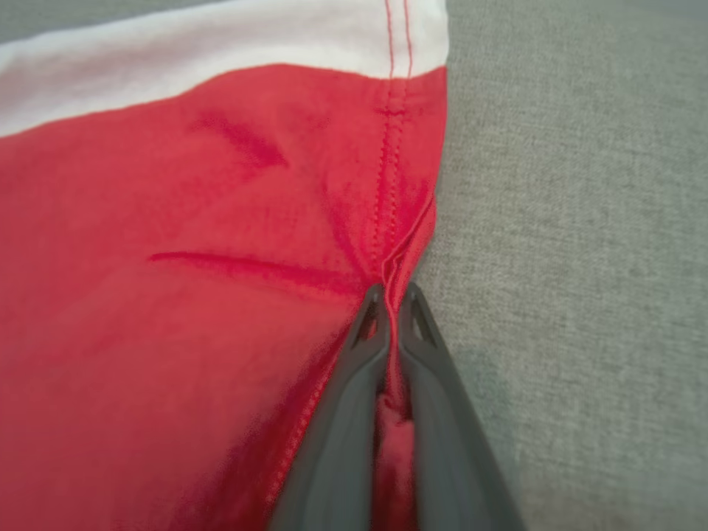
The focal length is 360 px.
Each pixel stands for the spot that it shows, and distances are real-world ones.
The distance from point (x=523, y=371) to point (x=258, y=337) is 6 cm.
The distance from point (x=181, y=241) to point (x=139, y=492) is 6 cm.
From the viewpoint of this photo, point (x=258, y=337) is 9 cm away.
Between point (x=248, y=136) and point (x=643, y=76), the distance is 13 cm.
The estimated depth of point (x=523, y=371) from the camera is 8 cm.
